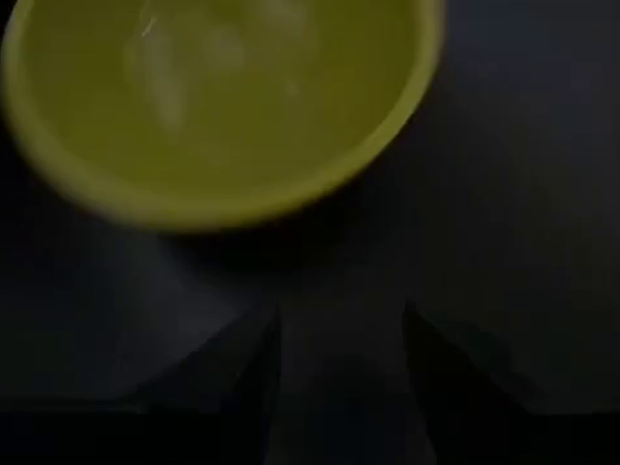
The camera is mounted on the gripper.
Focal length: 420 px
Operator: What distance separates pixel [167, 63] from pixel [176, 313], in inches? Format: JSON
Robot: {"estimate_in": 5.3}
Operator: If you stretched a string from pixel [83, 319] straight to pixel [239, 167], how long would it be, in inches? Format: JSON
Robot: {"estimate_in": 4.5}
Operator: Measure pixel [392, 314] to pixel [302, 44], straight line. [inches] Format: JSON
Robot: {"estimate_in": 6.1}
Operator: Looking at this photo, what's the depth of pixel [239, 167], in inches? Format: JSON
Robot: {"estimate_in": 8.7}
